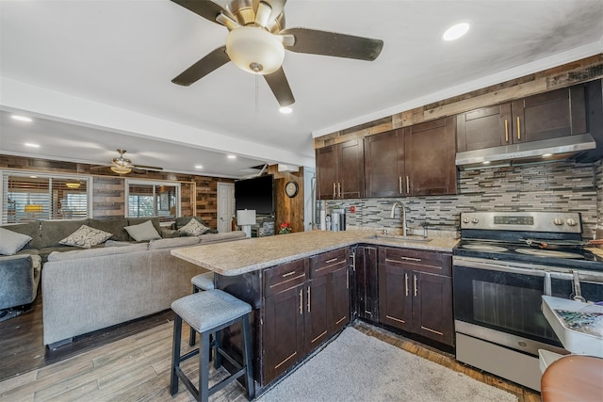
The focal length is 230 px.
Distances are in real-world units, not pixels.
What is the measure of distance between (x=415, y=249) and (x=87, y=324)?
3362 millimetres

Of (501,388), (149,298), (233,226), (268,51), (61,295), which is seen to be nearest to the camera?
(268,51)

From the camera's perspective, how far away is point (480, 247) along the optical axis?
78.8 inches

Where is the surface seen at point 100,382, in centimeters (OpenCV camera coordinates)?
(-152, 138, 176)

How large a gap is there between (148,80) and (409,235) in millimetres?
3159

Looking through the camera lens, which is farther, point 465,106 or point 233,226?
point 233,226

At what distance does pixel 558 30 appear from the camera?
1.63m

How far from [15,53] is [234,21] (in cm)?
188

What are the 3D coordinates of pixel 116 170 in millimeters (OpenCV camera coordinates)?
(-3830, -624, 4820)

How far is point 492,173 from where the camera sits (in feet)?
7.66

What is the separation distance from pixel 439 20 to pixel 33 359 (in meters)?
4.17

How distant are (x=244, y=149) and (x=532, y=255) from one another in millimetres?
3780

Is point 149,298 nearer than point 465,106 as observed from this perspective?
No

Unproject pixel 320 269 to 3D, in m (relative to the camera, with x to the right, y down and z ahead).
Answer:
(0.17, 0.61, 2.05)

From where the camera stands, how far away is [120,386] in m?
1.72

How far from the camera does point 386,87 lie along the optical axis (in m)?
2.35

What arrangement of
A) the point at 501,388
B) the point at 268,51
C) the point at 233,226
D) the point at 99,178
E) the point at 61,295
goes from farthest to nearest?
the point at 233,226 > the point at 99,178 > the point at 61,295 > the point at 501,388 > the point at 268,51

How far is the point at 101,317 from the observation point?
2453mm

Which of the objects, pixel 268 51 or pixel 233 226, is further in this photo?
pixel 233 226

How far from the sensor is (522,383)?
5.43 feet

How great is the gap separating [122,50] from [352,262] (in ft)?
8.94

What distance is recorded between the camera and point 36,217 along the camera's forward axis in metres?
5.08

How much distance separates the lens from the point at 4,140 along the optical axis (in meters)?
3.90
